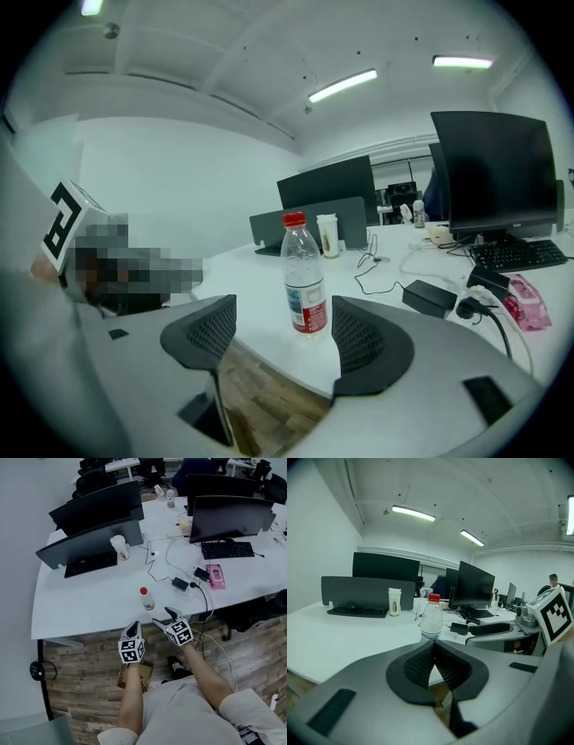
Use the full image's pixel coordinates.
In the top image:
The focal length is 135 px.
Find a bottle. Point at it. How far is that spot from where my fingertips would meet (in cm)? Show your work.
Where the fingertips would meet: at (276, 293), depth ~ 10.7 cm
Bottle: at (305, 287), depth ~ 17.7 cm
Forward = object depth - fingertip depth = 17.7 - 10.7 = 7.0 cm
Right of the fingertips ~ 3.5 cm
Down from the fingertips ~ 2.6 cm
Total distance = sqrt(forward**2 + right**2 + down**2) = sqrt(7.0**2 + 3.5**2 + 2.6**2) = 8.2 cm
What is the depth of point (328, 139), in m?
2.95
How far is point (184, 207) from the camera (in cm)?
132.6
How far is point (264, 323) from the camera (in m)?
0.27
